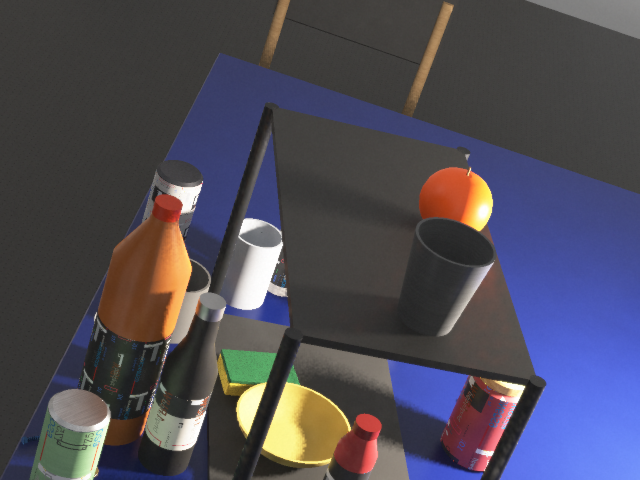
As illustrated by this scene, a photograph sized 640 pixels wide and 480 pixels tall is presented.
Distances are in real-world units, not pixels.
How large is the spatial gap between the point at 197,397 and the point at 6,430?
145.3 cm

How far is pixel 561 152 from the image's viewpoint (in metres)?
4.81

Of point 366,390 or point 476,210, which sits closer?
point 476,210

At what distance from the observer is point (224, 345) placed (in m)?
1.80

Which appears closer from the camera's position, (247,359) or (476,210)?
(476,210)

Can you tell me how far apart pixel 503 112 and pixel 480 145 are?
8.004 feet

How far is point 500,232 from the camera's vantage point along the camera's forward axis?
2296mm

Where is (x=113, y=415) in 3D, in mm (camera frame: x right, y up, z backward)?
(-234, -199, -1571)

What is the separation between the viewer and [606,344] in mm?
2102

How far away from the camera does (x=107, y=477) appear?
5.089 ft

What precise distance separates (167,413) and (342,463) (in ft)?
0.67

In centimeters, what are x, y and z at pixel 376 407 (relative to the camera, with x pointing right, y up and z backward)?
(7.3, -21.6, -178.8)

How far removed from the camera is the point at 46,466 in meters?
1.46

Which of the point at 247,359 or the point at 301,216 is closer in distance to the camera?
the point at 301,216

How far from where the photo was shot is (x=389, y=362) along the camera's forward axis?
1.90 meters

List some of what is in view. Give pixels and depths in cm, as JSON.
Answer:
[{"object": "bowl", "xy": [296, 426], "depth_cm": 170.2}, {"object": "bottle", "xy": [355, 451], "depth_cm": 153.4}]

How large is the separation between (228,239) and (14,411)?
130.0 cm

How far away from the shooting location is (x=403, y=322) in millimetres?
1381
